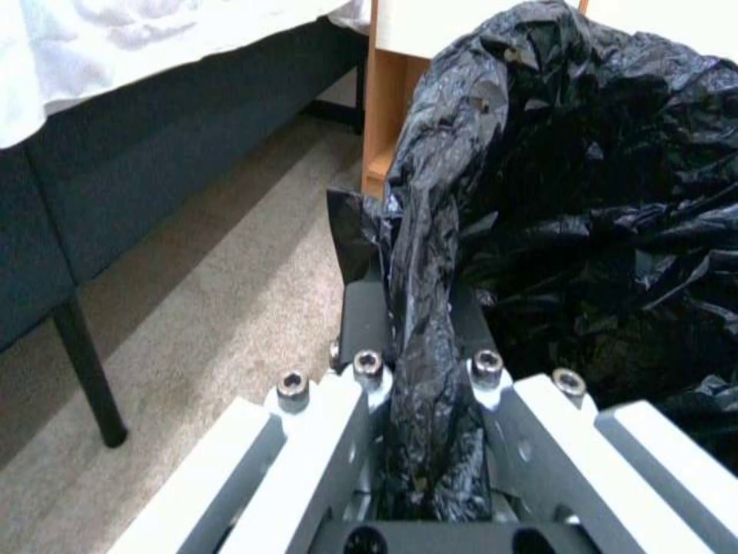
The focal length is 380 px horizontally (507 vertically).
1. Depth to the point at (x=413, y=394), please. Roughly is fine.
9 centimetres
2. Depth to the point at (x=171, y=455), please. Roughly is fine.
49 centimetres
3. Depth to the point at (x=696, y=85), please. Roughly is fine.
14 centimetres
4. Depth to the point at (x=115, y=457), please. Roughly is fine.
48 centimetres
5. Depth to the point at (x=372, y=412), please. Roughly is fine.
9 centimetres
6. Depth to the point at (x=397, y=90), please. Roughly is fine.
99 centimetres
